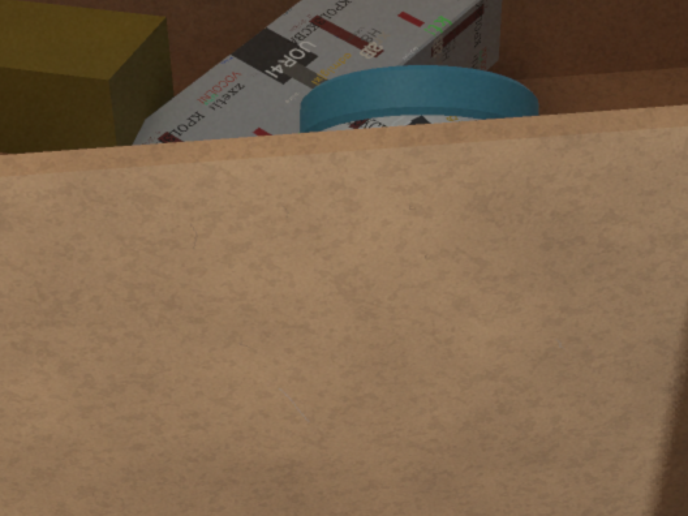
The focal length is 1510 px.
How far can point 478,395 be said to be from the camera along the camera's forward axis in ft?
1.300

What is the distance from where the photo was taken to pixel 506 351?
0.382 m

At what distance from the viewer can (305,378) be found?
1.267ft

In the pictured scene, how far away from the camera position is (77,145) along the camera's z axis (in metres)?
0.480

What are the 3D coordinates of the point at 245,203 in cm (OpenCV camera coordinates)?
(-2.2, -1.2, 33.6)

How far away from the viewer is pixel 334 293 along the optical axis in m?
0.362

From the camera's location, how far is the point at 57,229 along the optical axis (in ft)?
1.113

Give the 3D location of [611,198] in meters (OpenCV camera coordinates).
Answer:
(0.061, -0.013, 0.342)

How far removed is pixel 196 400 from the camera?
1.282ft

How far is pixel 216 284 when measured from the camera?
14.04 inches

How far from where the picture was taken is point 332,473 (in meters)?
0.420
